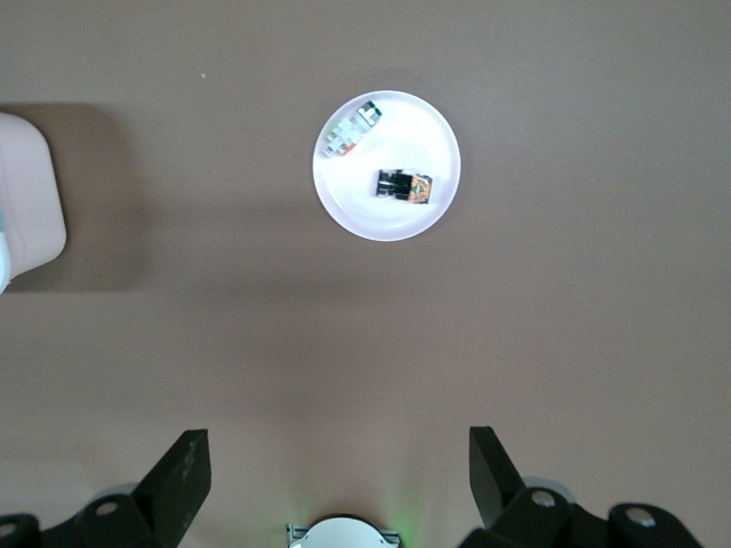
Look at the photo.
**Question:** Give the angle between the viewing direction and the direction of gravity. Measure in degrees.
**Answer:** ~16°

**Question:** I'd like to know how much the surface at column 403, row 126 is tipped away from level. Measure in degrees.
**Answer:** ~10°

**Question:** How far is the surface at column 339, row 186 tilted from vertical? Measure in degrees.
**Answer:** ~70°

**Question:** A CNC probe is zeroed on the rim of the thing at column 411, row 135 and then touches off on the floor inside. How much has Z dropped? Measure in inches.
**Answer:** ~0.6 in

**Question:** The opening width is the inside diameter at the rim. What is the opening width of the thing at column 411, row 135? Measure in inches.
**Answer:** ~6.8 in

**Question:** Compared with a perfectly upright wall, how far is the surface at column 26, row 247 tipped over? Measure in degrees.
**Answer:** ~11°

